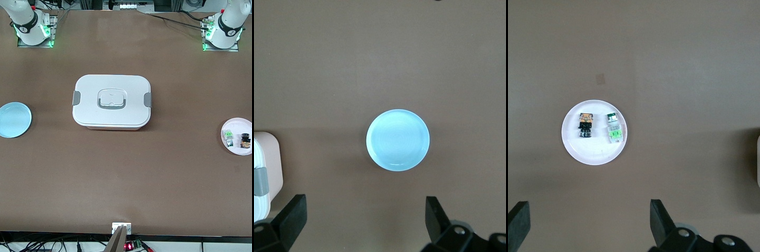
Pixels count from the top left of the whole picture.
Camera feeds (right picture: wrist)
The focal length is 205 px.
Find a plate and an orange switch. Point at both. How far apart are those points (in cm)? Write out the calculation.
Plate: pixel (591, 158), depth ≈ 59.5 cm
Orange switch: pixel (585, 126), depth ≈ 56.7 cm
Difference in the image plane ≈ 9.5 cm
Depth difference = 59.5 - 56.7 = 2.8 cm
Distance = sqrt(difference in the image plane^2 + depth difference^2) = sqrt(9.5^2 + 2.8^2) = 9.9 cm
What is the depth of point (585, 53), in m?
0.57
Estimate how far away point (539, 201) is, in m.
0.61
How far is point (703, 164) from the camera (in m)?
0.59
